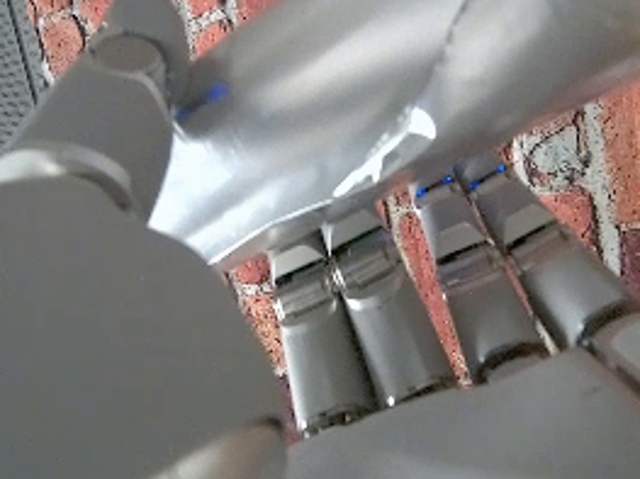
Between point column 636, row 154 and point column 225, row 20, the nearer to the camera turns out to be point column 636, row 154.
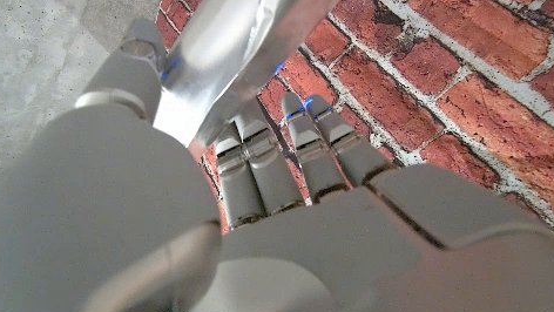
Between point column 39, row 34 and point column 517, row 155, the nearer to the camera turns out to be point column 517, row 155.
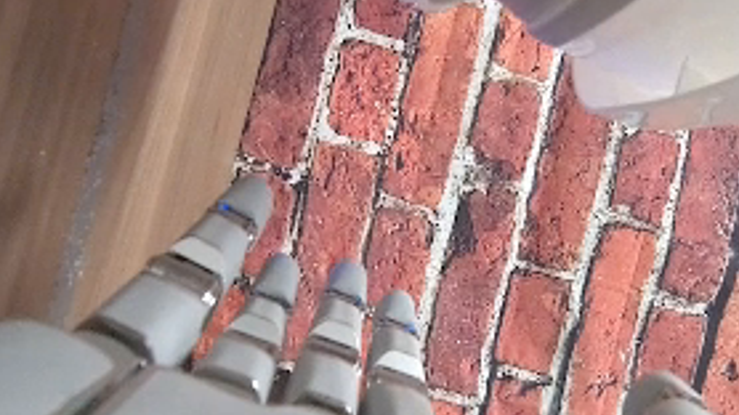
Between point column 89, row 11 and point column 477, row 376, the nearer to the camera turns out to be point column 89, row 11.
